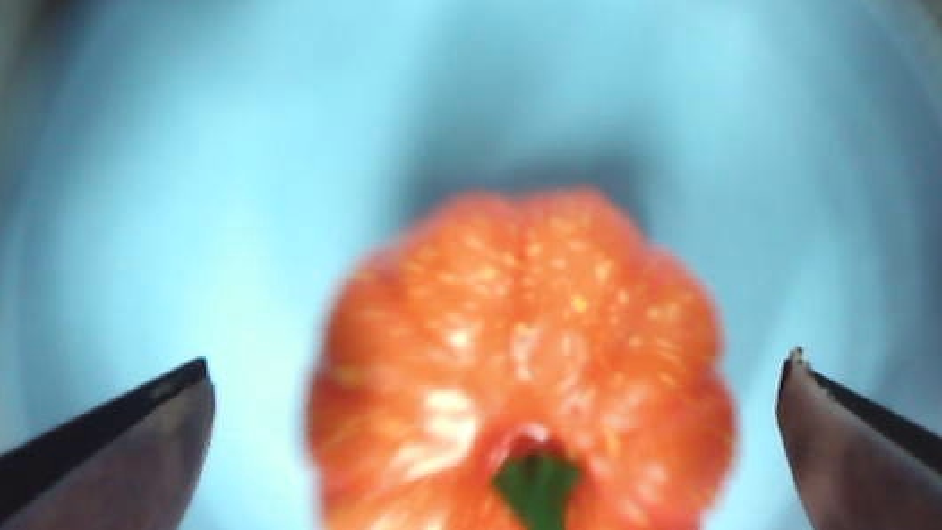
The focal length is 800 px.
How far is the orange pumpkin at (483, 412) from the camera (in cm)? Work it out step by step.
Real size ≈ 7.1 cm
Edges: (307, 412), (733, 412)
Apparent size = 733 - 307 = 426 px
Distance from the camera = focal length × real size / apparent size = 800 × 7.1 / 426 = 13.3 cm
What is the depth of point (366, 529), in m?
0.13
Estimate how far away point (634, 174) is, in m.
0.18
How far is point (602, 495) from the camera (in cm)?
13.1
